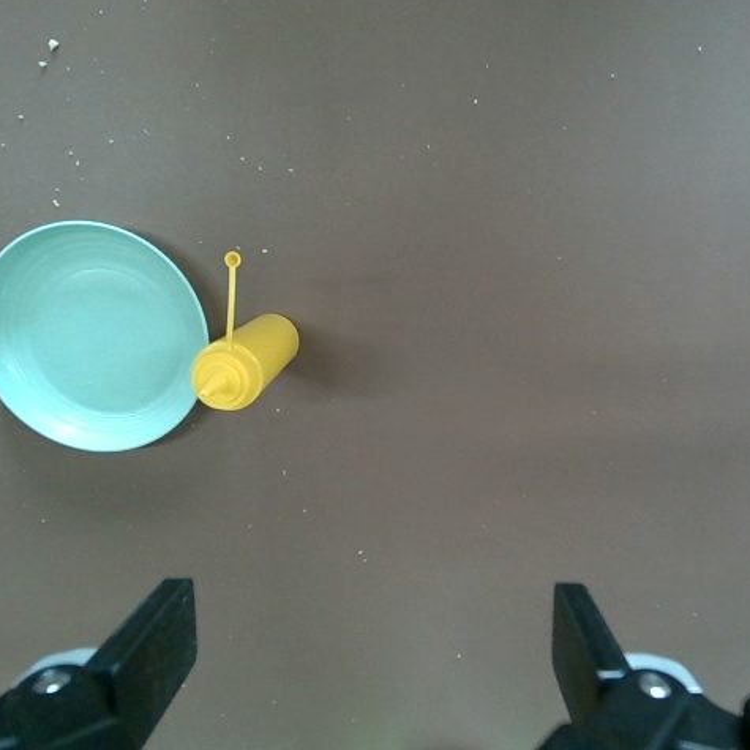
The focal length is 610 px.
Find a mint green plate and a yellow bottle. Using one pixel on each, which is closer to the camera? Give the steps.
Mint green plate: pixel (89, 322), depth ≈ 53.3 cm
Yellow bottle: pixel (236, 367), depth ≈ 39.4 cm
Comparison: 39.4 < 53.3
Closer to the camera: yellow bottle
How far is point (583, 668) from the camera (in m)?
0.120
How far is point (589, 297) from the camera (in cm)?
53.7
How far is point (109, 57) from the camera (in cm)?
48.8
